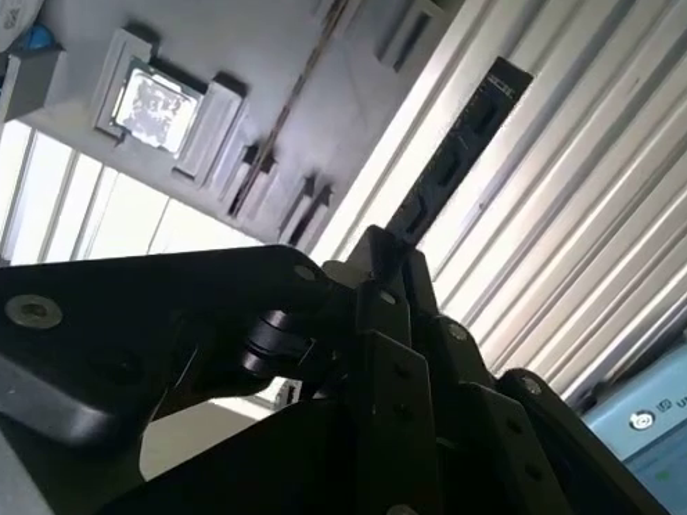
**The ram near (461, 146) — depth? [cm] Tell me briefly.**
13.7 centimeters.

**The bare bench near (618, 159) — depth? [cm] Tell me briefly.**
30.8 centimeters.

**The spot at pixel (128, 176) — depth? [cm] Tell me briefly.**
31.5 centimeters.

